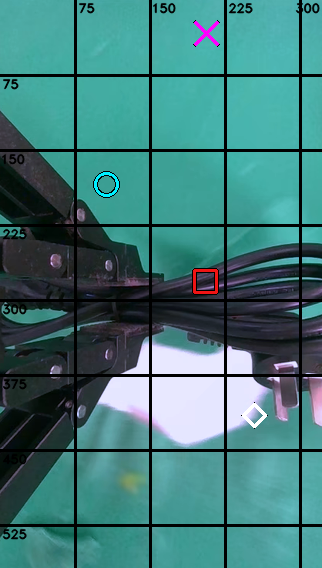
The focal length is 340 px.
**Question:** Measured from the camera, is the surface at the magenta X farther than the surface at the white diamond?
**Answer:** Yes

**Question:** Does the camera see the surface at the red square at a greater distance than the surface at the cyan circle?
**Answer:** No

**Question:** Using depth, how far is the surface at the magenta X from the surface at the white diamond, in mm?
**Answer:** 317

